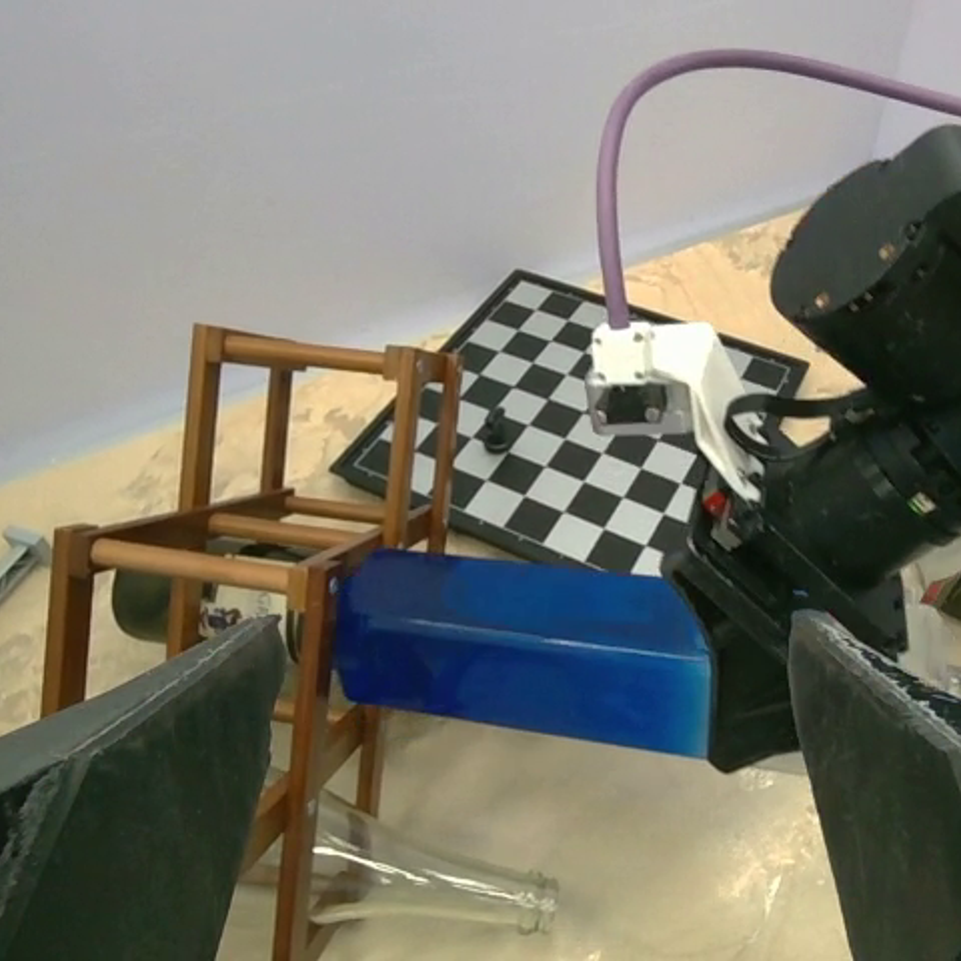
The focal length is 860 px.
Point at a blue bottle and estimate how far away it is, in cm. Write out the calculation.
Location: (541, 649)
Edge pixels: (514, 727), (539, 564)
Apparent size = √((539 − 514)² + (727 − 564)²) = 165 px
Physical size ≈ 7.5 cm
Distance = focal length × physical size / apparent size = 860 × 7.5 / 165 = 39.1 cm
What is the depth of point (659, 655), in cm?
35.0
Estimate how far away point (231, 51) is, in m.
0.630
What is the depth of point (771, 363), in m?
0.807
